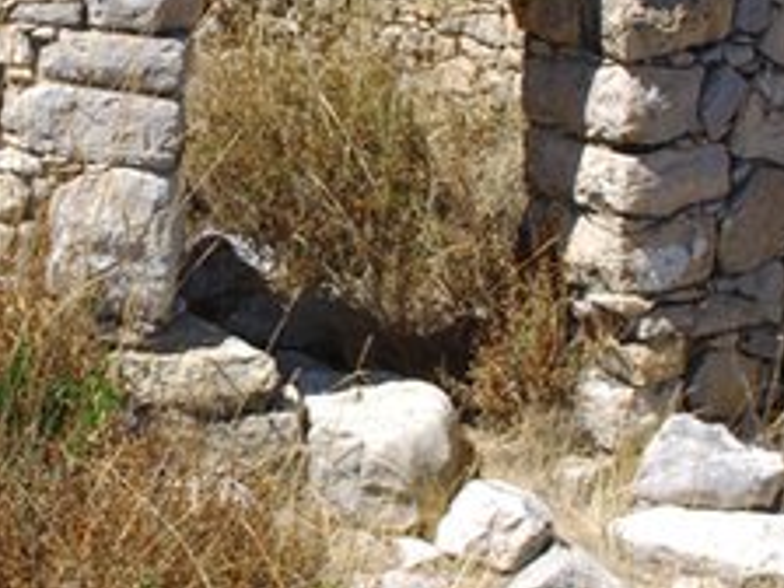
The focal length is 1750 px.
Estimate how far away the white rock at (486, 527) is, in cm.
415.6
